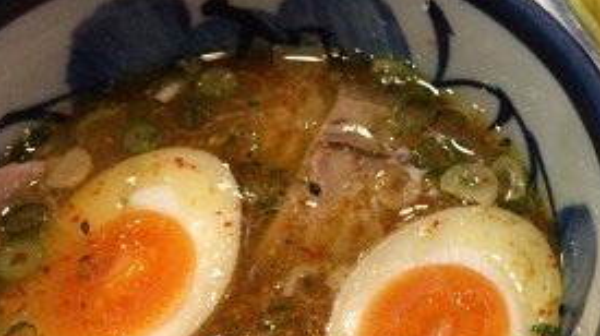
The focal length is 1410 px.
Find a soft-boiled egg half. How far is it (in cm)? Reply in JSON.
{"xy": [125, 273], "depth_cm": 25.2}
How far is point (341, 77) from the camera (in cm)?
27.6
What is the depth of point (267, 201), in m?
0.262
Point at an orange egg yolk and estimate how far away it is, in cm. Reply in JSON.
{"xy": [114, 284], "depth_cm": 25.1}
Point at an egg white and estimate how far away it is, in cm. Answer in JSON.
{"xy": [108, 201], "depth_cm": 26.0}
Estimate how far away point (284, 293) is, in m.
0.251
